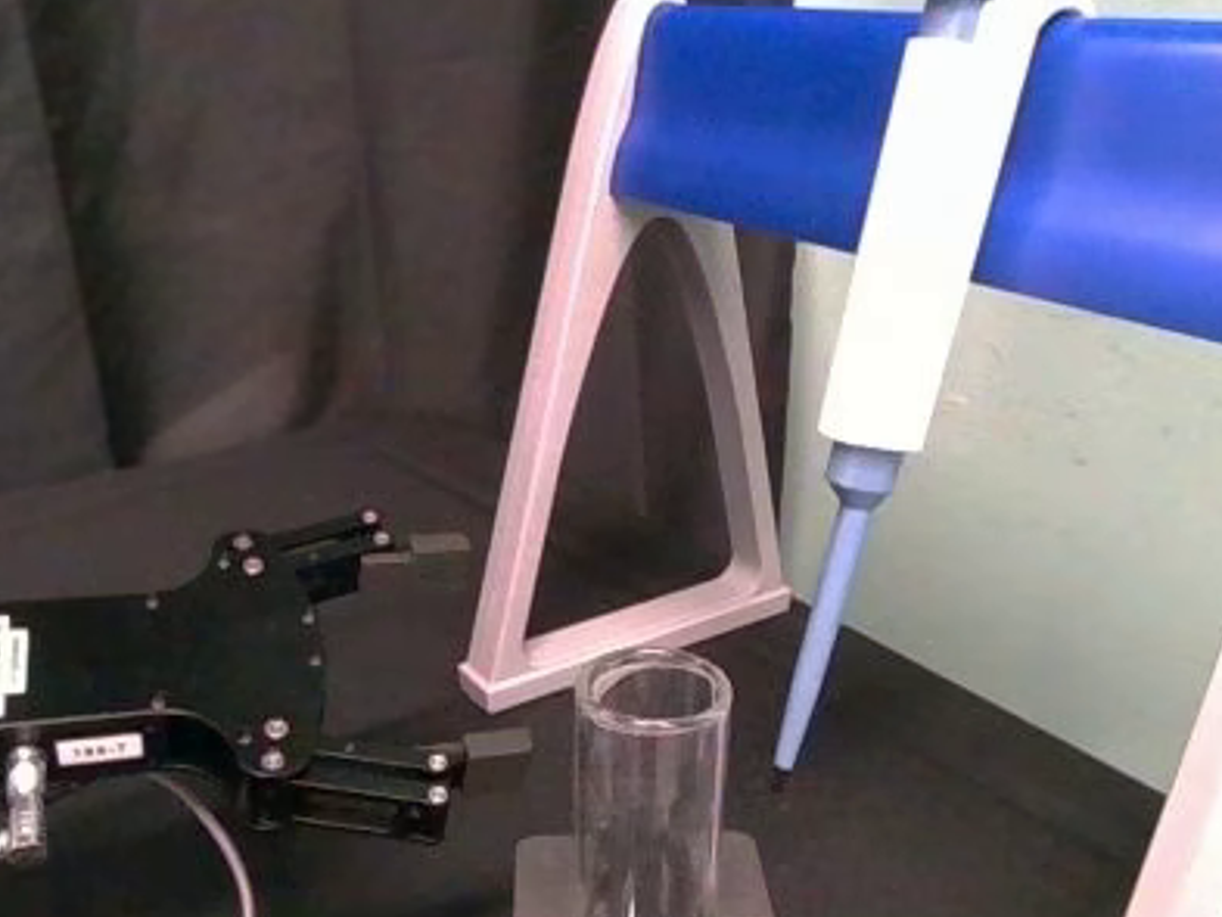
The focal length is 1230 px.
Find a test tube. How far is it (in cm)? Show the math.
Pixel: (651, 707)
Endpoints: (583, 885), (713, 885)
Size in the image = 713 - 583 = 130 px
True size ≈ 1.5 cm
Depth = focal length × true size / size in the image = 1230 × 1.5 / 130 = 14.2 cm
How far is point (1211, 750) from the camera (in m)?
0.265
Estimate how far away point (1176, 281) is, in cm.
27.7
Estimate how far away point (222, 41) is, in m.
0.686
